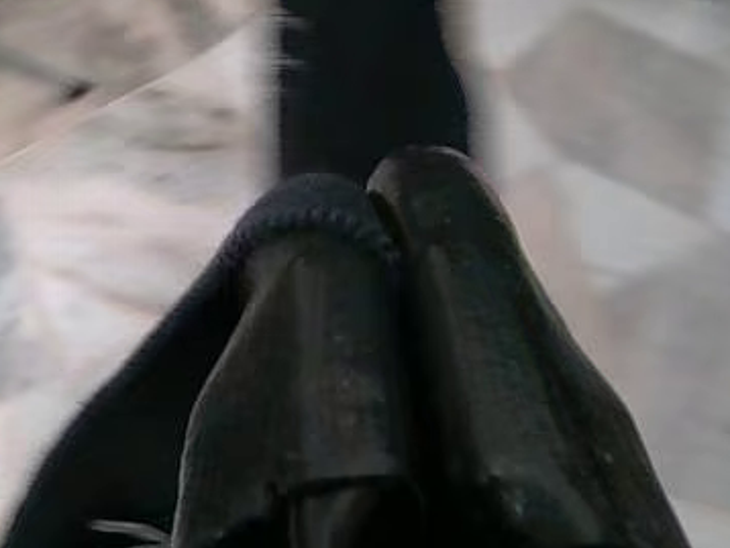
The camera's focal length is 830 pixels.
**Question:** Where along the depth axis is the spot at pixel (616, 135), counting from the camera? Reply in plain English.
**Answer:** Looks like 101.8 cm.

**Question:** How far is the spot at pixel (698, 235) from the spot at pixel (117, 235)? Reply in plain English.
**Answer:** About 63.1 cm, straight-line.

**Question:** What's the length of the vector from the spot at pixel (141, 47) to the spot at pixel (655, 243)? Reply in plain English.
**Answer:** Around 67.0 cm.

